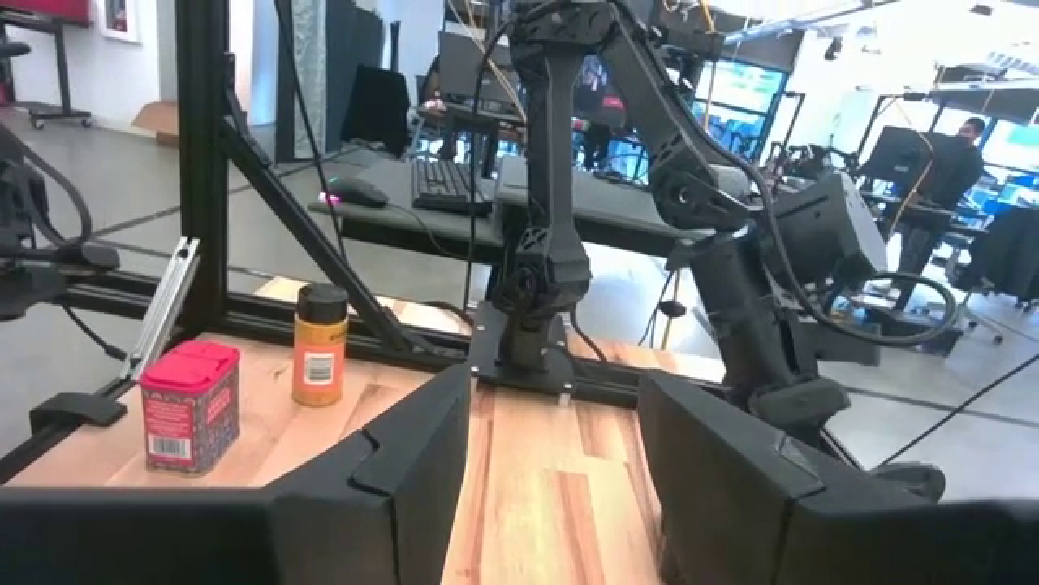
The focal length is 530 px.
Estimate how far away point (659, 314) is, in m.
1.294
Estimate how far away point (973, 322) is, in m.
4.066
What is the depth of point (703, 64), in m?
1.213
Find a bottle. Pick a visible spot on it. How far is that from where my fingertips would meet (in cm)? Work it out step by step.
Where the fingertips would meet: at (567, 386), depth ~ 10.9 cm
Bottle: at (319, 346), depth ~ 48.4 cm
Ahead = object depth - fingertip depth = 48.4 - 10.9 = 37.5 cm
Right of the fingertips ~ -19.2 cm
Down from the fingertips ~ 2.8 cm
Distance = sqrt(ahead**2 + right**2 + down**2) = sqrt(37.5**2 + (-19.2)**2 + 2.8**2) = 42.2 cm
